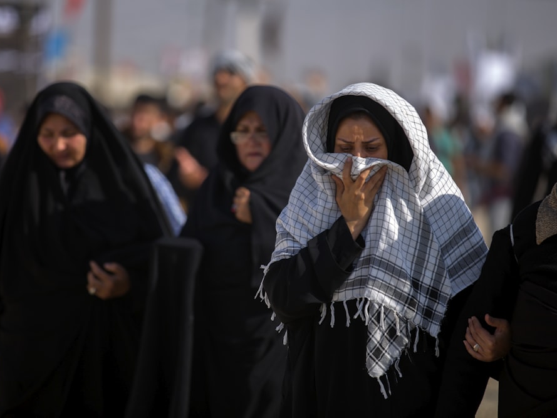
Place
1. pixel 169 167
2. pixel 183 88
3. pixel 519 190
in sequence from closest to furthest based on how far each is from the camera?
pixel 519 190 < pixel 169 167 < pixel 183 88

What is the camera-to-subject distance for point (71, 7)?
46.9m

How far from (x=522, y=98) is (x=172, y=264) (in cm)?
3596

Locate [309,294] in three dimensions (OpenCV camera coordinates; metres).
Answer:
(0.09, 0.25, 5.54)

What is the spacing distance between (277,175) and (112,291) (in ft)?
2.73

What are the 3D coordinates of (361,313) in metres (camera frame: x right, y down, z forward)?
(0.25, 0.31, 5.63)

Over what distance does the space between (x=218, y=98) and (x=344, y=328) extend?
9.94 metres

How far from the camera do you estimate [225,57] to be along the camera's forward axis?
15.4 m

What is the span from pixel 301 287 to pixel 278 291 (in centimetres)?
17

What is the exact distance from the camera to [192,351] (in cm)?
761

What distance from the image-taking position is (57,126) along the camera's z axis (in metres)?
7.90

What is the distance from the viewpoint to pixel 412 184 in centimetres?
563

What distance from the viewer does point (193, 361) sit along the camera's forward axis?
25.5 ft

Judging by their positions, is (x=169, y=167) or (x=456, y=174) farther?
(x=456, y=174)

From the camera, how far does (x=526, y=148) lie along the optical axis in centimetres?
1372

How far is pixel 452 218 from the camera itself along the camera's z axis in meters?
5.66

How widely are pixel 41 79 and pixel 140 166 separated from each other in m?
14.8

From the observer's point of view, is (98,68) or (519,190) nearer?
(519,190)

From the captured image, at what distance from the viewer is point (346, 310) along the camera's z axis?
559 centimetres

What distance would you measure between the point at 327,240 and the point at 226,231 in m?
2.25

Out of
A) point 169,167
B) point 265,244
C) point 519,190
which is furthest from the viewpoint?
point 169,167

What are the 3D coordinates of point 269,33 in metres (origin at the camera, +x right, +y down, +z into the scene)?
(-0.25, -4.62, 49.87)

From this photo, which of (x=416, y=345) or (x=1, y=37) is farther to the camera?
(x=1, y=37)
